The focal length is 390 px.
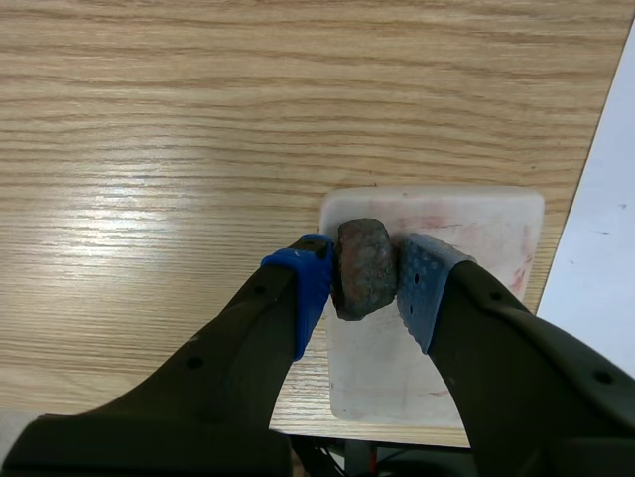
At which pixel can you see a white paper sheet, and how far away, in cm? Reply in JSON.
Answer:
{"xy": [610, 199], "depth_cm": 11.1}

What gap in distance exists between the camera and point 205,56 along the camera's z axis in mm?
103

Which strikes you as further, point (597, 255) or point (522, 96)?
point (597, 255)

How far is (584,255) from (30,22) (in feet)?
0.56

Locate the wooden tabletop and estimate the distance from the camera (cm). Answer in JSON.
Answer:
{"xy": [150, 119], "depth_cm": 11.3}

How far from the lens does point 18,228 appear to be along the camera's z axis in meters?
0.14

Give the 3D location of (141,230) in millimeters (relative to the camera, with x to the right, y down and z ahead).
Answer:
(-62, -5, 134)

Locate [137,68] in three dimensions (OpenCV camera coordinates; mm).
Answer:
(-50, -49, 106)

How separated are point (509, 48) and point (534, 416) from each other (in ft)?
0.28

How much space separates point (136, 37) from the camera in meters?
0.10

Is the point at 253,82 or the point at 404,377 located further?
the point at 404,377

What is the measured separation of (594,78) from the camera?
9.6cm

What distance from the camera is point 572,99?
99 millimetres

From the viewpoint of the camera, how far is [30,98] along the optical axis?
4.47 inches

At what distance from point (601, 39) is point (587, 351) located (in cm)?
7.3

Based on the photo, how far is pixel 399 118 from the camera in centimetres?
10.6

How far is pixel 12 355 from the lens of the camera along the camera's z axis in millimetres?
178

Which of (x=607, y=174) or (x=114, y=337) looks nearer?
(x=607, y=174)

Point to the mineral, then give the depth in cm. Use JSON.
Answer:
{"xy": [364, 269], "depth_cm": 12.6}

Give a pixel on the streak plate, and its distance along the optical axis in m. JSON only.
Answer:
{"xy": [486, 224], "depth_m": 0.109}

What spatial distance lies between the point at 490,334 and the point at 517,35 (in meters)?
0.07
